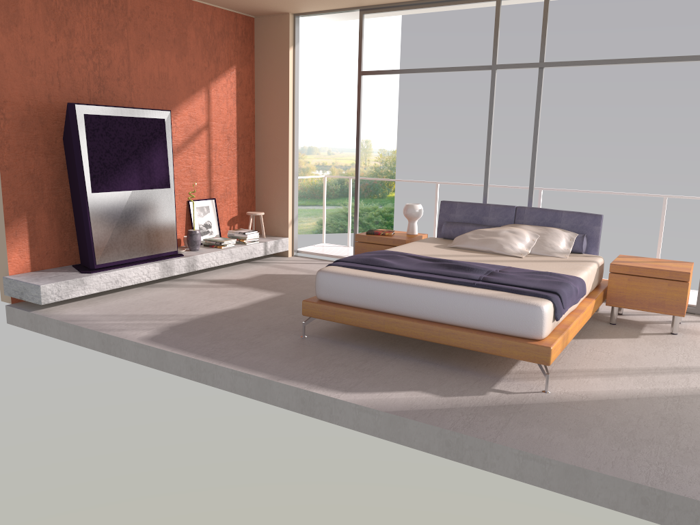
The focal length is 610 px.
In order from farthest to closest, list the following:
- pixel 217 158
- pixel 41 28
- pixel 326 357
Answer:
pixel 217 158
pixel 41 28
pixel 326 357

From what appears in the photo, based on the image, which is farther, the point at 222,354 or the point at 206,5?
the point at 206,5

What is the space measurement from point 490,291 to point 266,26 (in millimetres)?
5366

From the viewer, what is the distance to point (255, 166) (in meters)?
8.37

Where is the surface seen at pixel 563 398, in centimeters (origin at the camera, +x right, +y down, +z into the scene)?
(135, 86, 383)

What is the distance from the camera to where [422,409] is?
11.9ft

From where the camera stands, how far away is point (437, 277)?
448cm

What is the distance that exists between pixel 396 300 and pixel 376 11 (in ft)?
14.0

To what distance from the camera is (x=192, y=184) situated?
742 centimetres

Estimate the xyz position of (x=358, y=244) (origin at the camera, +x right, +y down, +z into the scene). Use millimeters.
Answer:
(95, -201, 6715)

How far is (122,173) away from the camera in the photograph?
6.03 meters

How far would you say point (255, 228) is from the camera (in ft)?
28.0

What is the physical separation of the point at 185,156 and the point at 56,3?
211 cm

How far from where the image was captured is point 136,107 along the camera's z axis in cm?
614

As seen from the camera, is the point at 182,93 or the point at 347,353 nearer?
the point at 347,353

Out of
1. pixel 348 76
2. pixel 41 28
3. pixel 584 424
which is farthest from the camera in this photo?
pixel 348 76

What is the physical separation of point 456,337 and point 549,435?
1025 mm

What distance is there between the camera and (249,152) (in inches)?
324

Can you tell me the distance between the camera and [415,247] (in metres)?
5.91

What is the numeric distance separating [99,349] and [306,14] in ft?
16.2

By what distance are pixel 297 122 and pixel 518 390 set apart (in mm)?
5232

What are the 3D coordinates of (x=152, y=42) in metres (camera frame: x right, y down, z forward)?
(-2.17, -2.42, 6.67)
